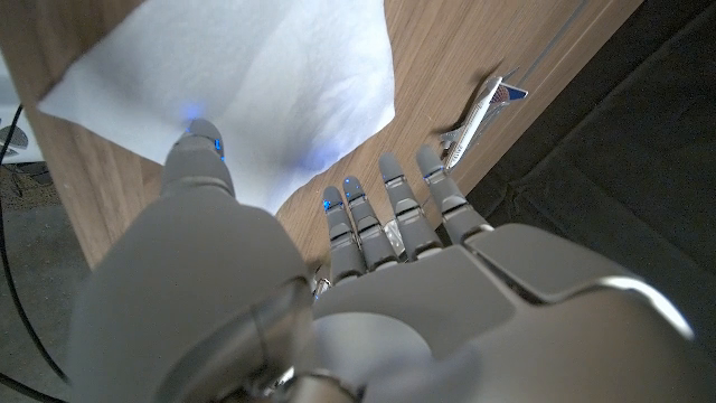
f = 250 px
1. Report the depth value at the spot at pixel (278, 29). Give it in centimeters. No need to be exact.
approximately 12 cm
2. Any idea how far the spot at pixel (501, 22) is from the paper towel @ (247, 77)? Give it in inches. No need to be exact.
approximately 9 in
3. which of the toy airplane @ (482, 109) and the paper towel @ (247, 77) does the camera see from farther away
the toy airplane
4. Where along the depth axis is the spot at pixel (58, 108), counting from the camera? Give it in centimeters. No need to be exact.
approximately 10 cm
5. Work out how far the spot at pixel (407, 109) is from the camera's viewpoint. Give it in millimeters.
approximately 237 mm
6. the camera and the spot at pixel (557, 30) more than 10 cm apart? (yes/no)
yes
